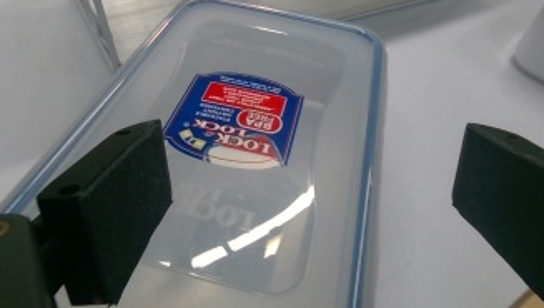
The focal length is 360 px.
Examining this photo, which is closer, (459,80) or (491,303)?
(491,303)

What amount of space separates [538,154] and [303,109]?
3.90 inches

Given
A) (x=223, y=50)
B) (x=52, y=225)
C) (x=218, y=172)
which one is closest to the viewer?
(x=52, y=225)

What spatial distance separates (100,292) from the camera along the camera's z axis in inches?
2.85

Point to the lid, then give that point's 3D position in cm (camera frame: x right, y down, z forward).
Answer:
(268,117), at (-0.1, -1.6, 15.7)

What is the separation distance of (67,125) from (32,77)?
5.7 centimetres

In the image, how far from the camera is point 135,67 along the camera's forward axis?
0.577 ft

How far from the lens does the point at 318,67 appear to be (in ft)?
0.610

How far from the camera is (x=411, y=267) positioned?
190mm

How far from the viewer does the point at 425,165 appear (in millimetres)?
237

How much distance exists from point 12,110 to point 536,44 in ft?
1.333

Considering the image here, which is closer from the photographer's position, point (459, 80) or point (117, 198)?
point (117, 198)

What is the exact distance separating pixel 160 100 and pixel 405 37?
0.263 meters

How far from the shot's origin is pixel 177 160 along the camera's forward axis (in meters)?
0.140

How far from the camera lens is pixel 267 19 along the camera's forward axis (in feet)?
0.686

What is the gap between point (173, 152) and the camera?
0.142 m

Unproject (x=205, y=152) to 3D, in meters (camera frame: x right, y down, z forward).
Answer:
(-0.026, -0.001, 0.142)

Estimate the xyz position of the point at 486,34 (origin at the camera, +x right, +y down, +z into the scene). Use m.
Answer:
(0.218, -0.122, 0.354)
